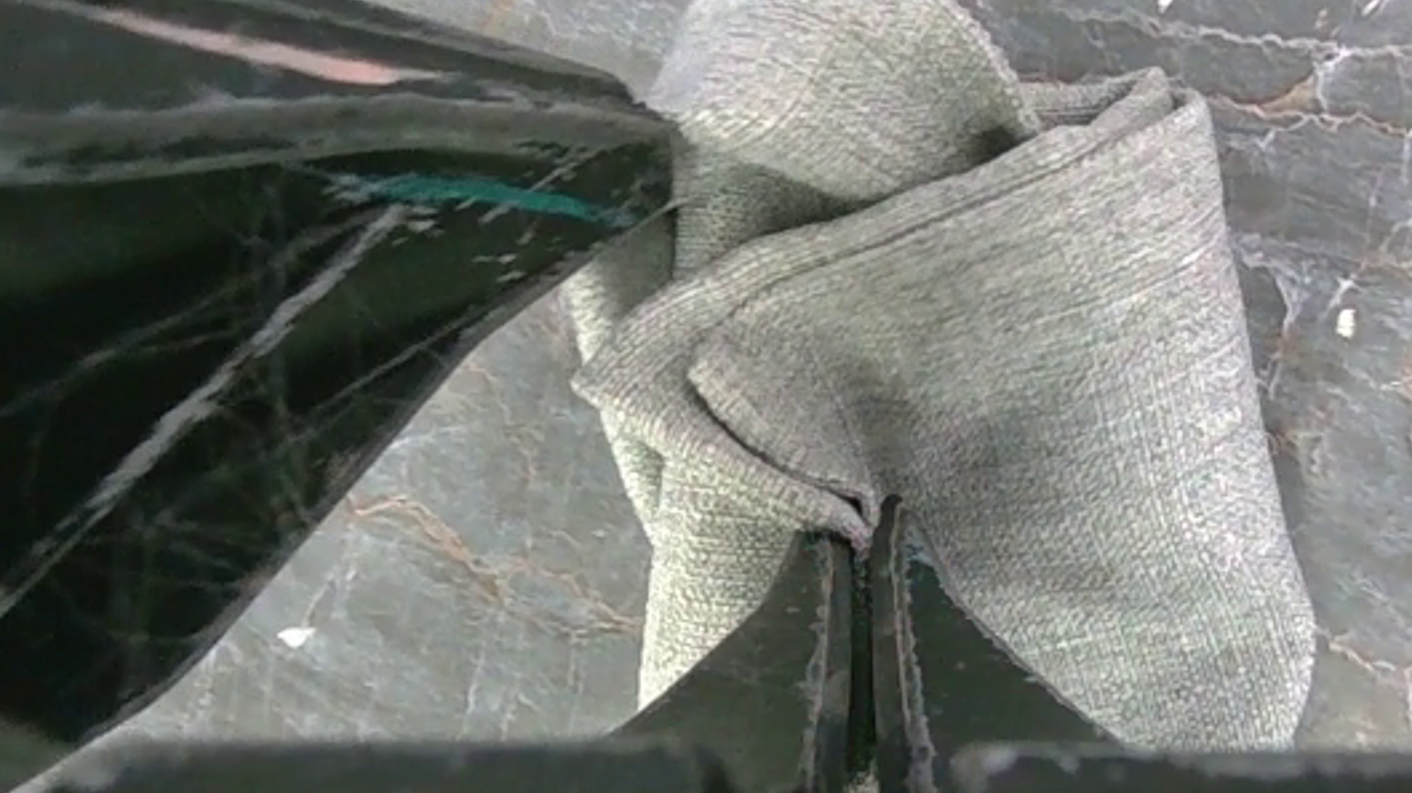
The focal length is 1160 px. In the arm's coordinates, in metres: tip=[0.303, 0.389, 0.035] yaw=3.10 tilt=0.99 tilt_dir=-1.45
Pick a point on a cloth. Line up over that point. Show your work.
Cloth: pixel (922, 319)
Where the gripper would land: (910, 529)
Offset right in the image ≈ 0.009 m
Offset up in the image ≈ 0.026 m
Image right, in the arm's axes = (cos(yaw), sin(yaw)) = (cos(3.10), sin(3.10)) = (-0.999, 0.042)
Image up, in the arm's axes = (-sin(yaw), cos(yaw)) = (-0.042, -0.999)
Move = offset right · image right + offset up · image up = 0.009 · (-0.999, 0.042) + 0.026 · (-0.042, -0.999) = (-0.010, -0.026) m
Target = tip + move = (0.303, 0.389) + (-0.010, -0.026) = (0.293, 0.363) m
Length of the move = √((-0.010)² + (-0.026)²) = 0.028 m
Lined up before moving (within 0.02 m)? 0.028 ≥ 0.02, so no
